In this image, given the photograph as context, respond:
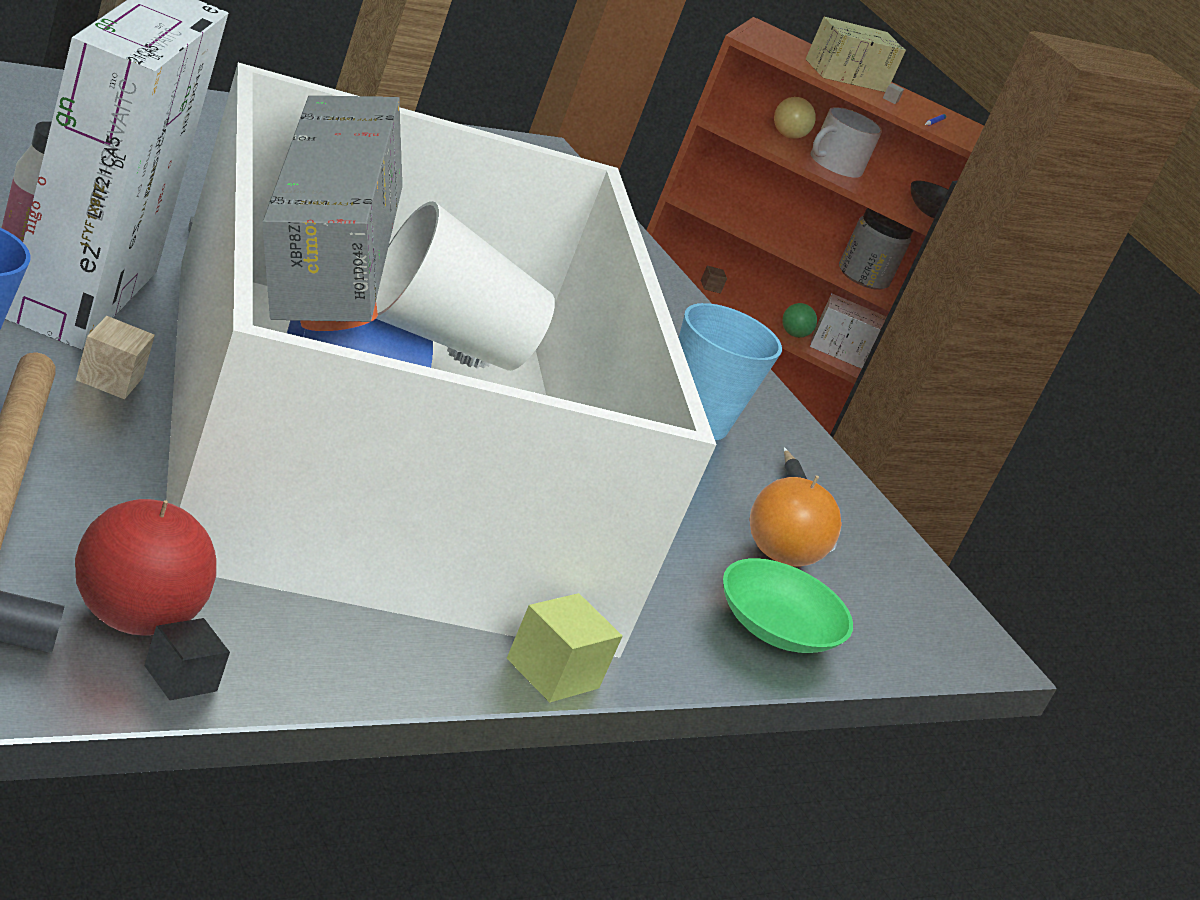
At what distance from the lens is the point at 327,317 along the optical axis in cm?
129.6

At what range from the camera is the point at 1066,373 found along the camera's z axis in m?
4.384

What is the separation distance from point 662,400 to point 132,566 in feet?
1.215

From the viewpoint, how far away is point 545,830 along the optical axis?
97.97 inches

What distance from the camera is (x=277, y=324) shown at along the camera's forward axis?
1511 millimetres

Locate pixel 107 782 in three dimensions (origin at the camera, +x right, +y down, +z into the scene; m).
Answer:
(-0.562, 0.380, 2.290)

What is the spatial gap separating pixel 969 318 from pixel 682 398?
1.699m

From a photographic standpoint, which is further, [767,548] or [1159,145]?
[1159,145]

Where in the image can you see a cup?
(724, 368)

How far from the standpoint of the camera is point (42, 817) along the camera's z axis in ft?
7.246

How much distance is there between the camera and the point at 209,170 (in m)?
1.493

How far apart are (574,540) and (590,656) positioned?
0.239 feet

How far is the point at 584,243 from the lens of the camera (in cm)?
155.9

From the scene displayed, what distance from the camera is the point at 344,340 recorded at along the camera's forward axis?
1375 mm

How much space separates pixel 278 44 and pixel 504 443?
3359mm

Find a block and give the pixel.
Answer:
(115, 357)

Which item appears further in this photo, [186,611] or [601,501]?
[601,501]

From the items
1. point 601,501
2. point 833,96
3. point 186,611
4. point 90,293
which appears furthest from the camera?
point 833,96

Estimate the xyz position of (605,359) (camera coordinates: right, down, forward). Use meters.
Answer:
(0.004, -0.065, 1.441)
